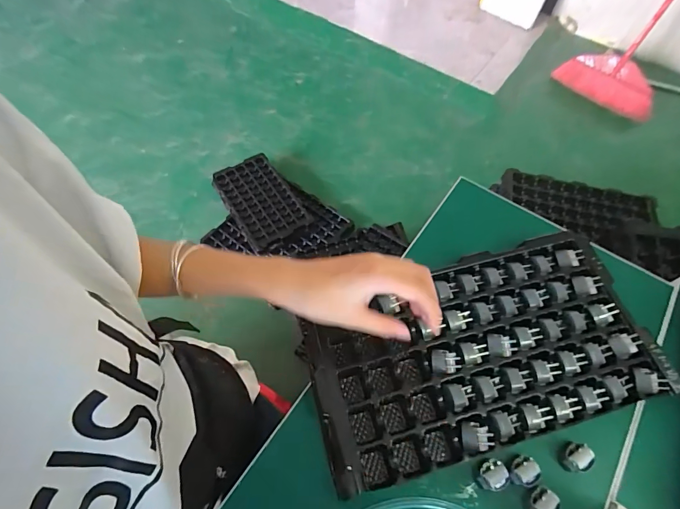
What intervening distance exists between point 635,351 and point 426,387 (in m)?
0.23

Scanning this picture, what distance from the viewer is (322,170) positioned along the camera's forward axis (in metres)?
1.53

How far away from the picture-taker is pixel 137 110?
1.74 metres

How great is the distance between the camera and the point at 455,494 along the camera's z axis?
0.36m

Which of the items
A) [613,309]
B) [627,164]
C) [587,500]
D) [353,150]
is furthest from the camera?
[627,164]

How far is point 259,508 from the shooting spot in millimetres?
388

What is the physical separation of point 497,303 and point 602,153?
1835 millimetres

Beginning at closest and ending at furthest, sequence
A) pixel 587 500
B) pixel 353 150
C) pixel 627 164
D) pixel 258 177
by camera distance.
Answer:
pixel 587 500
pixel 258 177
pixel 353 150
pixel 627 164

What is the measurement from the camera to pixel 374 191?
1487 mm

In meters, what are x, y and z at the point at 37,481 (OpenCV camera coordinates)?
(-0.157, 0.118, 0.199)

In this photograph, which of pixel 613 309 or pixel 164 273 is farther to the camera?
pixel 613 309

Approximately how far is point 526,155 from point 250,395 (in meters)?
1.78

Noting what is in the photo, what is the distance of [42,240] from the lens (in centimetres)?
22.8

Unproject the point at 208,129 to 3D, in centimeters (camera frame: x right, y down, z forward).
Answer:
(-57.2, -54.5, 167.7)

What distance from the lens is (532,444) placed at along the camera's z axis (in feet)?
1.27

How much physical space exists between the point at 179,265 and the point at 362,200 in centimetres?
115.5

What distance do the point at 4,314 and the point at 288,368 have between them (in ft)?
3.19

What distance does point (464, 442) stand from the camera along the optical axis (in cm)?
36.6

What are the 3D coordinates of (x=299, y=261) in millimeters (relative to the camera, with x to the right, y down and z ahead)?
(-37, 7, 352)

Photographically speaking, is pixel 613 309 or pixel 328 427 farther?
pixel 613 309

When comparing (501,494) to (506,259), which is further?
(506,259)

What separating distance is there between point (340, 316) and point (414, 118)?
1.66 metres

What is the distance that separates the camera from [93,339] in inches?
9.25
